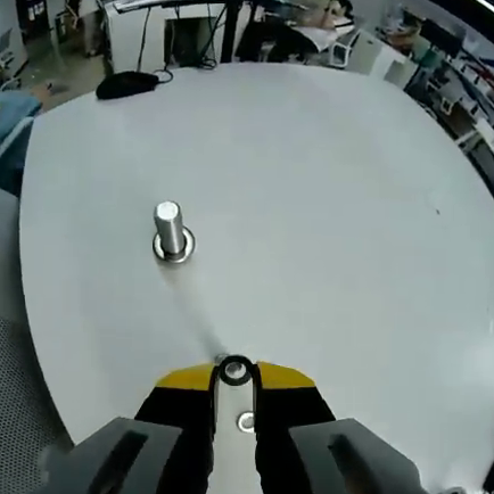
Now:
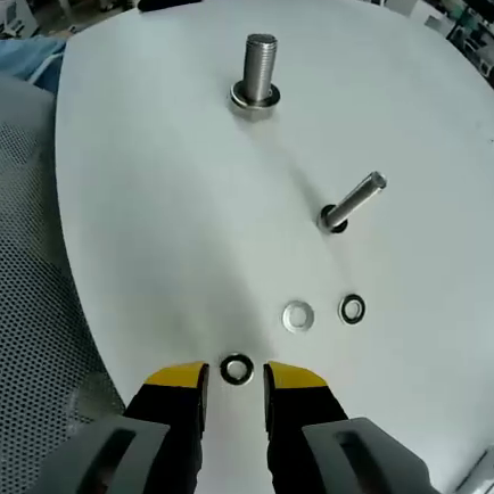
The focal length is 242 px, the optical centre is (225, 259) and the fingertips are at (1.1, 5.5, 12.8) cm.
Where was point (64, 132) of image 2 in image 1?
[27, 246]
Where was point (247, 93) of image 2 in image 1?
[165, 248]
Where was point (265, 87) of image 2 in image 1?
[179, 242]
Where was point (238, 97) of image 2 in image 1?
[159, 248]
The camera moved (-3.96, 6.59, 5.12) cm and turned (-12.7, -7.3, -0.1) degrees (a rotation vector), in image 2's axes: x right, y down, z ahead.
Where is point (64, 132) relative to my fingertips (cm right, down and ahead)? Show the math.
In image 1: (27, 246)
Lens distortion: too large to triangulate
Depth ~ 16.7 cm
Right of the camera ~ -15.2 cm
Down from the camera ~ -12.0 cm
From the fingertips = (right, down, depth) - fingertips = (-15.2, -12.0, 16.7) - (1.1, 5.5, 12.8) = (-16.3, -17.5, 3.9) cm
Between the fingers? no
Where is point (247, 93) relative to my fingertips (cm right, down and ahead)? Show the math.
In image 1: (165, 248)
Lens distortion: too large to triangulate
Depth ~ 14.1 cm
Right of the camera ~ 1.6 cm
Down from the camera ~ -11.7 cm
From the fingertips = (right, down, depth) - fingertips = (1.6, -11.7, 14.1) - (1.1, 5.5, 12.8) = (0.5, -17.2, 1.3) cm
Between the fingers? no
